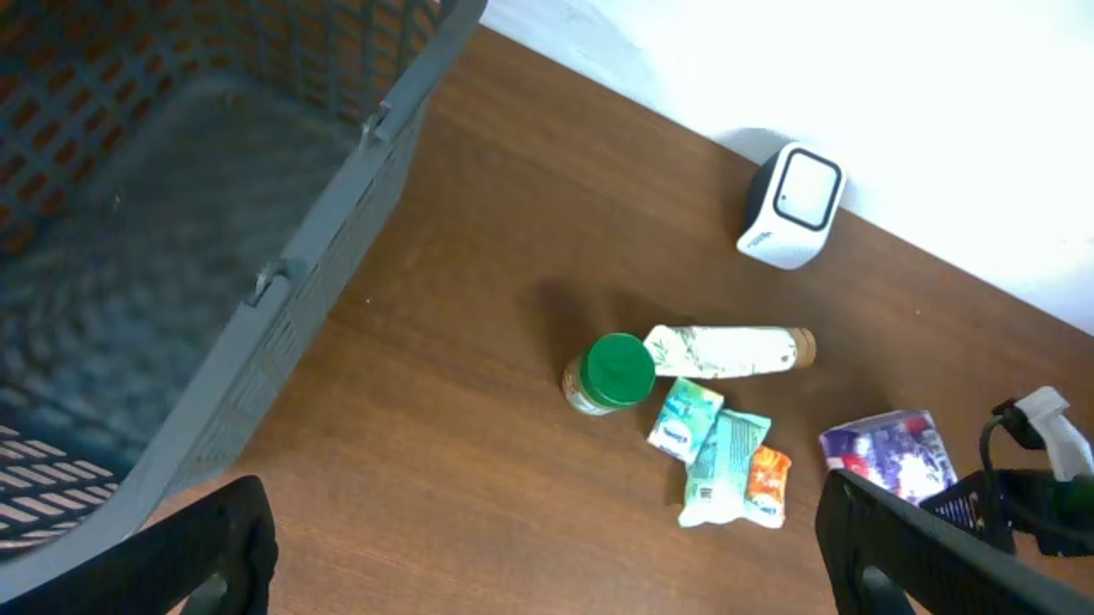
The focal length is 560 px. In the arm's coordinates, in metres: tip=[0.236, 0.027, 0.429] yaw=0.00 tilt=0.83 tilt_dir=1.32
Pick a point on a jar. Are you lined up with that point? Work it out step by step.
Jar: at (609, 376)
Spot straight below the gripper: (415, 504)
Gap right in the picture ≈ 0.157 m
Gap up in the picture ≈ 0.112 m
Picture right, in the arm's axes = (cos(yaw), sin(yaw)) = (cos(0.00), sin(0.00)) = (1.000, 0.000)
Picture up, in the arm's axes = (-sin(yaw), cos(yaw)) = (0.000, 1.000)
Move = gap right * picture right + gap up * picture up = 0.157 * (1.000, 0.000) + 0.112 * (0.000, 1.000) = (0.157, 0.112) m
New position = tip + move = (0.236, 0.027) + (0.157, 0.112) = (0.393, 0.139) m
Distance to move = sqrt(0.157^2 + 0.112^2) = 0.193 m
Lined up (within 0.02 m)? 0.193 >= 0.02, so no
